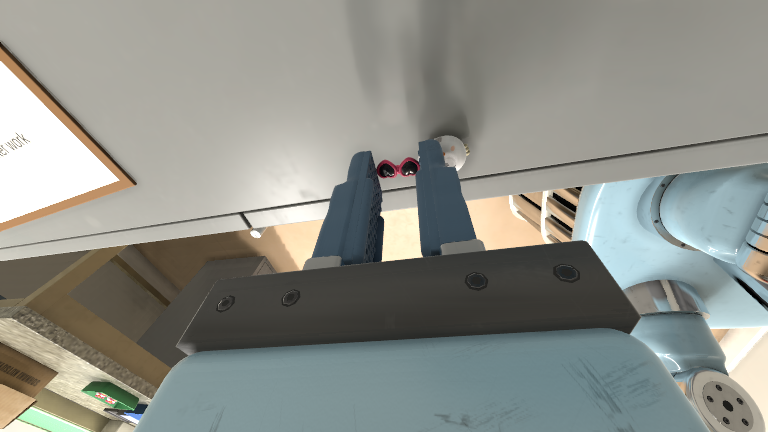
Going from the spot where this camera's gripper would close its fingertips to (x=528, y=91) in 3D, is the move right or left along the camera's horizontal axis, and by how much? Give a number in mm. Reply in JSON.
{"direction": "right", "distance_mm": 68}

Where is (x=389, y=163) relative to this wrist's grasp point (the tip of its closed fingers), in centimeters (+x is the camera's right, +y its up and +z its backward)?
(-0.5, 0.2, 0.7)

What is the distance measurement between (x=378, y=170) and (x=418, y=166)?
2.1 cm

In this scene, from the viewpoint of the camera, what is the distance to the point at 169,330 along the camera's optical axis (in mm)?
1245

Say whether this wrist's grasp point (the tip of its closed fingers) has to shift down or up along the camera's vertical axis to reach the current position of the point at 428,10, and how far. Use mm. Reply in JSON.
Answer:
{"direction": "up", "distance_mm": 72}

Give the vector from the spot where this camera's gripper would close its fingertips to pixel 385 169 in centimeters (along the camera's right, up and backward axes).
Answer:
(-0.7, -0.1, 0.4)

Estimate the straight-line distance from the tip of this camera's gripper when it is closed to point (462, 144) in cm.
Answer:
3.9

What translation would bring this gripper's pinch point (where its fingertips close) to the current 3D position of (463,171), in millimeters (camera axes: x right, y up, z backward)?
(43, 3, -29)

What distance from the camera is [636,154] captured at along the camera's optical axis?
0.528 ft

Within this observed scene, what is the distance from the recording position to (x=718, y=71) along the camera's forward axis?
13.1cm

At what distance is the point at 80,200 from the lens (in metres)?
0.247

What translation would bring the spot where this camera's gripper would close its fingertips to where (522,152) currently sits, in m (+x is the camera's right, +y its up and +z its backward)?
(0.075, 0.013, -0.016)

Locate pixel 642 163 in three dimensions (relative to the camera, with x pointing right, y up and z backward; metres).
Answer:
(0.150, 0.031, -0.163)

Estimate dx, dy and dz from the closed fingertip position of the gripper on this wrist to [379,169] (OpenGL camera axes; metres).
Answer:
(-0.011, -0.001, 0.003)

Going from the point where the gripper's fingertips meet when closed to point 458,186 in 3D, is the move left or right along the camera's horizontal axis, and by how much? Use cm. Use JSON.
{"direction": "right", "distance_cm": 2.0}

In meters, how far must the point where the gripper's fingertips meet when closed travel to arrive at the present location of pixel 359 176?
0.033

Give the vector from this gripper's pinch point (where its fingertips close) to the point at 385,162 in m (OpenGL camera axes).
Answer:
(-0.007, 0.002, 0.007)

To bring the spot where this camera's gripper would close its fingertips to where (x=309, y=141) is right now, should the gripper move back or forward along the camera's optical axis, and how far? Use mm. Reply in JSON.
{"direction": "forward", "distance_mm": 32}
